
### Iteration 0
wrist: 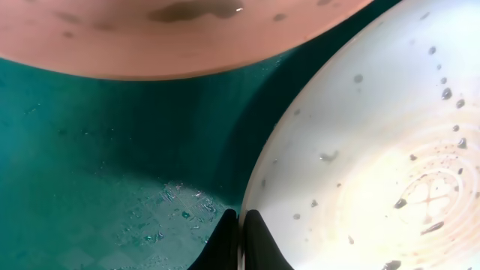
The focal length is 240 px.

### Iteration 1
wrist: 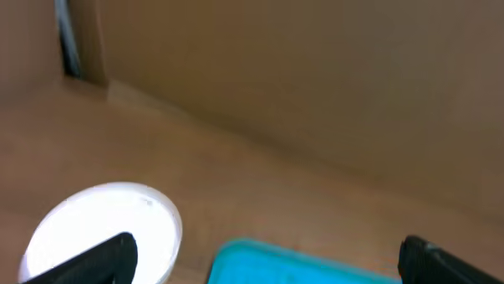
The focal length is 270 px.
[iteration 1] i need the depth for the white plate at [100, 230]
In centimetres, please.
38.5cm
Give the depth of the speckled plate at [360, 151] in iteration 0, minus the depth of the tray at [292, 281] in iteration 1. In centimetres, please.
-32.7cm
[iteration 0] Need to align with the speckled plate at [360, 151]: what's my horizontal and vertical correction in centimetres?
right by 4.9cm and up by 2.4cm
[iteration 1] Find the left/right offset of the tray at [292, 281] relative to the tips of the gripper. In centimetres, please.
right by 3.8cm
